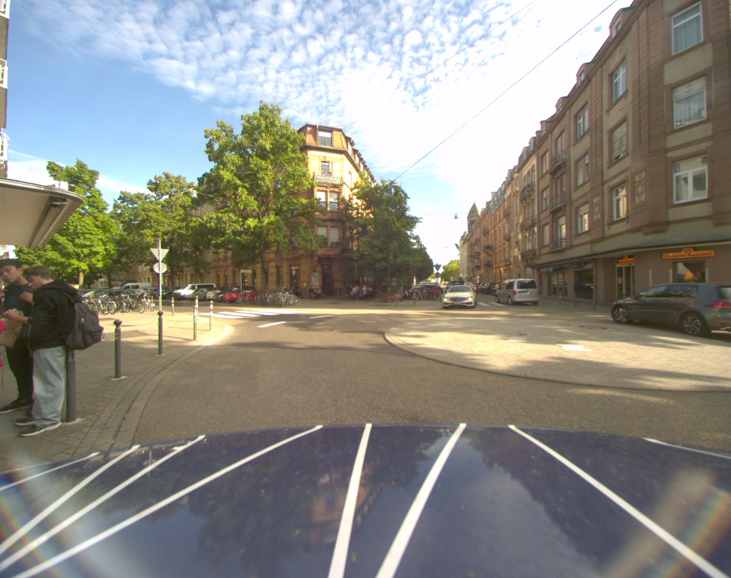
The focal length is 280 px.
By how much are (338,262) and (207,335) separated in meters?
21.1

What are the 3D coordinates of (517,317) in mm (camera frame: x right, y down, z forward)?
(6913, 1297, 12592)

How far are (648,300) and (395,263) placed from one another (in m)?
14.8

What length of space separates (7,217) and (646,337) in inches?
699

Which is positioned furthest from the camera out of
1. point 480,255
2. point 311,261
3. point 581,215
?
point 480,255

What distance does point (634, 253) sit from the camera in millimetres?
14086

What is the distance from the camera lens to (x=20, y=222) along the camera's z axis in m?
8.33

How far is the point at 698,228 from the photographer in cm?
1229

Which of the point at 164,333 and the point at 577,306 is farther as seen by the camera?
the point at 577,306

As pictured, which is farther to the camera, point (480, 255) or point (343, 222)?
point (480, 255)

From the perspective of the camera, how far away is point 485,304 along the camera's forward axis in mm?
20691

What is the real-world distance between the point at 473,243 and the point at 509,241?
37592 millimetres

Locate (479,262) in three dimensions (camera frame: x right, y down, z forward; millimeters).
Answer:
(28439, -6596, 68932)

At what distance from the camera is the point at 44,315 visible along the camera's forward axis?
2.88 meters

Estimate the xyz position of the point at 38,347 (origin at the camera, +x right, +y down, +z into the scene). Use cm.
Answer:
(-331, 59, 287)

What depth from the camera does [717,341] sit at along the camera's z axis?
737 cm

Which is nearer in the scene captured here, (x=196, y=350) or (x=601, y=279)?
(x=196, y=350)

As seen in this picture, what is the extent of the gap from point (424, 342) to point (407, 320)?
16.2ft

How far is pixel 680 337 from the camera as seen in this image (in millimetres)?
7732

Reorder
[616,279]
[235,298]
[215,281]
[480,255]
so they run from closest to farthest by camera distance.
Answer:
[616,279]
[235,298]
[215,281]
[480,255]

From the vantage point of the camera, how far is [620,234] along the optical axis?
15799 millimetres

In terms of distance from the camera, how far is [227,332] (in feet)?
32.2

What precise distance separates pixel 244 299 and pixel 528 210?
3198 cm
